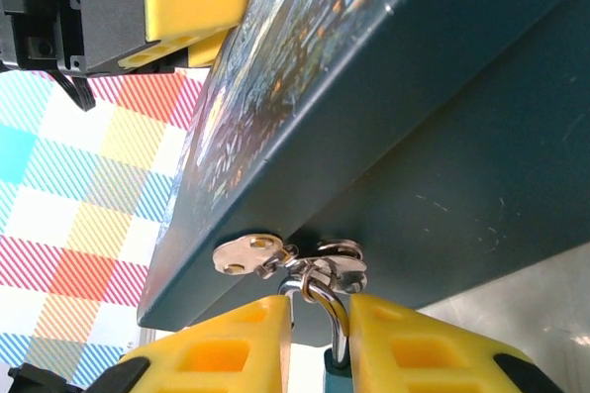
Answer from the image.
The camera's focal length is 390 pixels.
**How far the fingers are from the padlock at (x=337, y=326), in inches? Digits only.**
0.2

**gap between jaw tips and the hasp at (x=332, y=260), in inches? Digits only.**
0.6

